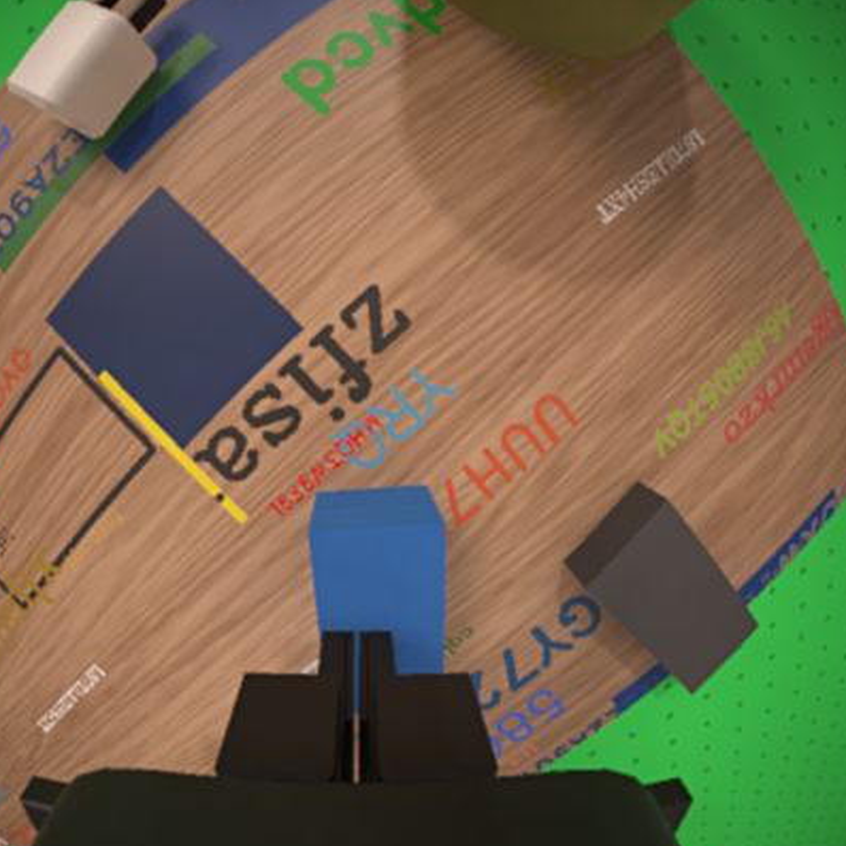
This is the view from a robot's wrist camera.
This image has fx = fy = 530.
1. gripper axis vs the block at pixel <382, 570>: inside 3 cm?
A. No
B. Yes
B
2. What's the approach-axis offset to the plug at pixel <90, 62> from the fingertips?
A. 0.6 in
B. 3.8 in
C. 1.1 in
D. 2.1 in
A
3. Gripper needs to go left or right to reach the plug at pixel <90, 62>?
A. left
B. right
A
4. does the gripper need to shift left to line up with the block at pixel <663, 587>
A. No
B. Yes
A
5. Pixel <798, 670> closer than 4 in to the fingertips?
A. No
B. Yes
A
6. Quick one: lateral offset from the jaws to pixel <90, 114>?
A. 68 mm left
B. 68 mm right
A
